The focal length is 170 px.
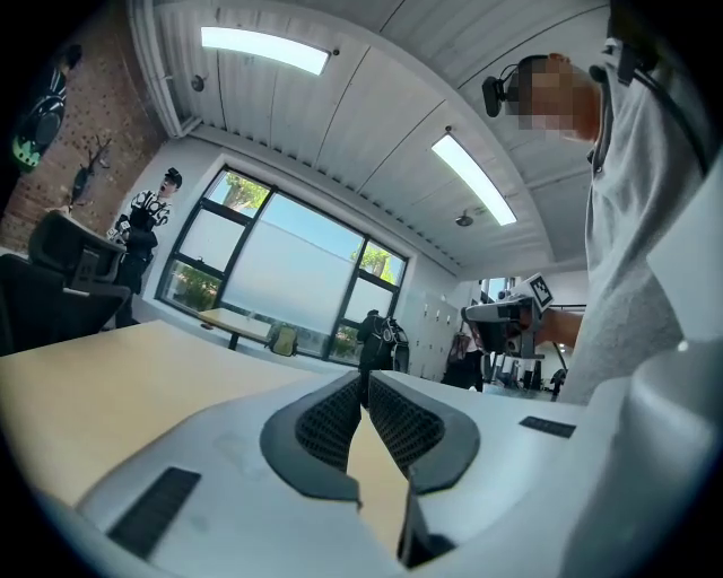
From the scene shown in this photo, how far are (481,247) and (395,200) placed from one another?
5.547 feet

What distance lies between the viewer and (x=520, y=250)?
2.176 m

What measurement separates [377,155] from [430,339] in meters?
2.626

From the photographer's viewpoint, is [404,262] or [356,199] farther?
[404,262]

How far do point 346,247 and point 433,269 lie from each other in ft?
5.775

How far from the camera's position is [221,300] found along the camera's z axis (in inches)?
76.09

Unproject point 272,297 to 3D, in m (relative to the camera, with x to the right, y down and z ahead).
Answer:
(-1.322, 0.136, 2.257)

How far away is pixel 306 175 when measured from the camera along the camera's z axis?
209.4 cm

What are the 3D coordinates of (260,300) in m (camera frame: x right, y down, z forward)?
(-1.478, 0.182, 2.177)

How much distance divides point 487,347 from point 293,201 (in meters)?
2.933

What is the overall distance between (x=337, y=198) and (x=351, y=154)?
28.21 inches

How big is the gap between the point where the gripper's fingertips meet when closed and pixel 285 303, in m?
2.516

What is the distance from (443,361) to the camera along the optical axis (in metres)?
2.648

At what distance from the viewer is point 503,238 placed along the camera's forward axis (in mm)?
2150

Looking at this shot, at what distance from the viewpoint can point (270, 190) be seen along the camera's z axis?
2199 millimetres

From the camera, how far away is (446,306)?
2.708 meters

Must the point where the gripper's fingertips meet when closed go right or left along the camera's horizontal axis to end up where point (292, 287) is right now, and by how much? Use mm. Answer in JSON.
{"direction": "left", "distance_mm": 1084}

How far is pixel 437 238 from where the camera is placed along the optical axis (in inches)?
112.44

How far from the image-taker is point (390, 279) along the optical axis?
314.8 cm

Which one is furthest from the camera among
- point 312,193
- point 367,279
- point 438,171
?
point 367,279

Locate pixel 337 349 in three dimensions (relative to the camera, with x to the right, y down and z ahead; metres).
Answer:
(-0.456, 0.990, 2.634)

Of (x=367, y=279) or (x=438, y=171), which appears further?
(x=367, y=279)

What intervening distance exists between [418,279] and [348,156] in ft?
7.474

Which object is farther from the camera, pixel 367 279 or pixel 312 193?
pixel 367 279

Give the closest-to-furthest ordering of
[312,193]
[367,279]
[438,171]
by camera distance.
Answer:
1. [438,171]
2. [312,193]
3. [367,279]

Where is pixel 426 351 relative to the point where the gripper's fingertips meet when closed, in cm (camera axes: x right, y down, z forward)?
(92.9, 93.2, 235.3)

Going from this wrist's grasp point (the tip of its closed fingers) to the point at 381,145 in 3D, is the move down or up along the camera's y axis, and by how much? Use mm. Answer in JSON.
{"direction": "up", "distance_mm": 1602}
